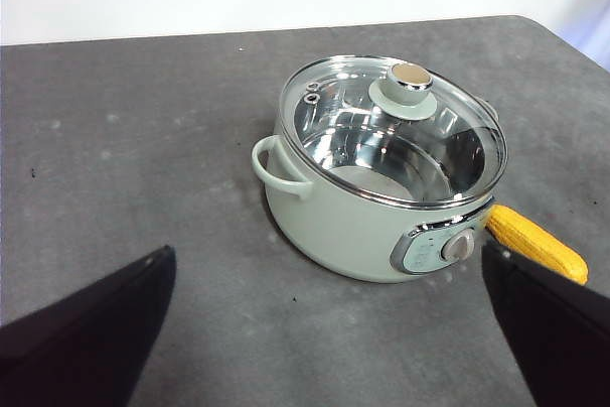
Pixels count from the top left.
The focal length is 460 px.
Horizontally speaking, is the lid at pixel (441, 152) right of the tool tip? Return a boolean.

true

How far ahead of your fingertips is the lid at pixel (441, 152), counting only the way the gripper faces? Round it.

41 centimeters

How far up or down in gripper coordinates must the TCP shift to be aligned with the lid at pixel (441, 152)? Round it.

down by 11 centimeters

